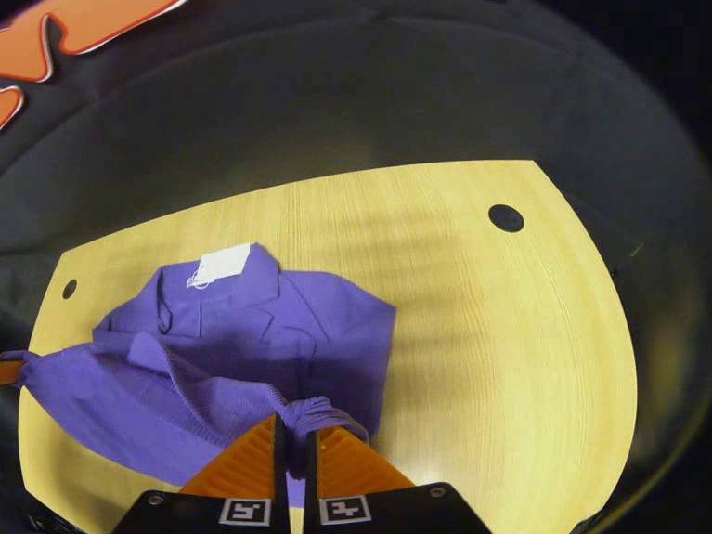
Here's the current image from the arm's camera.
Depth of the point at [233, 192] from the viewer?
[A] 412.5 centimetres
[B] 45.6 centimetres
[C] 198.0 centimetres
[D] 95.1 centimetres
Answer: B
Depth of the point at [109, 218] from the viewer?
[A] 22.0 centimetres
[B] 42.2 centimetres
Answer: B
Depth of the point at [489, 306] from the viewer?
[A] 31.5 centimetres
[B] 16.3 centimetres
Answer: A
